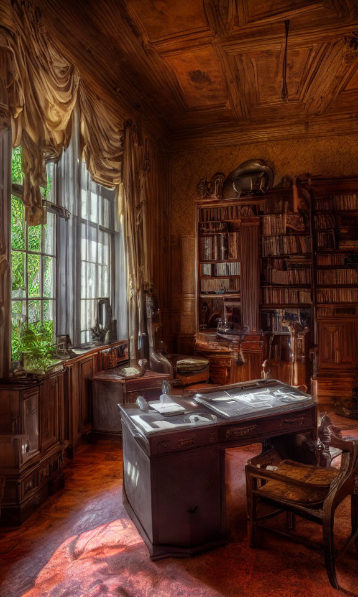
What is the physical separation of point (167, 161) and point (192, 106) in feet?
3.24

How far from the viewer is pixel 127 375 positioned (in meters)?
3.96

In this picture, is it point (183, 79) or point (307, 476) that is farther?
point (183, 79)

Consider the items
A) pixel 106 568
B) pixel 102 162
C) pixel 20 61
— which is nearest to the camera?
pixel 106 568

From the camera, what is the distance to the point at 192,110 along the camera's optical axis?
5.68 metres

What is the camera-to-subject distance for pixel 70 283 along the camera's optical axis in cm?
397

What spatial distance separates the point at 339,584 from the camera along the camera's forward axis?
75.0 inches

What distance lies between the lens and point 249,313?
5.60m

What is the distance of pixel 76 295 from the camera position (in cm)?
410

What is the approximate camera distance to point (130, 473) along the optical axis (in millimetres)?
2414

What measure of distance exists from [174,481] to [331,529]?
0.80 m

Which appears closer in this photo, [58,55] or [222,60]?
[58,55]

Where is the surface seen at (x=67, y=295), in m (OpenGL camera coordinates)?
(-1.14, 0.03, -3.94)

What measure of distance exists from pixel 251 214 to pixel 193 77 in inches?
76.2

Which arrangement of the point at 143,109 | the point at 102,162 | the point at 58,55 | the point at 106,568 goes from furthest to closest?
the point at 143,109
the point at 102,162
the point at 58,55
the point at 106,568

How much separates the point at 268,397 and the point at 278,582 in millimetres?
1033

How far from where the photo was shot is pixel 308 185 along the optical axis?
536 centimetres

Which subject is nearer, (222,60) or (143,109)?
(222,60)

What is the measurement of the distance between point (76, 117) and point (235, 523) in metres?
3.66

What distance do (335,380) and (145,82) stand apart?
15.3ft

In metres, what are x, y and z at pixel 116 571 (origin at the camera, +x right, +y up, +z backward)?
(-0.33, -1.43, -2.02)

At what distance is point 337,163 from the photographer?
581 cm

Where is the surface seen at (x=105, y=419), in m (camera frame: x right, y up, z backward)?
(-0.75, -1.23, -3.93)
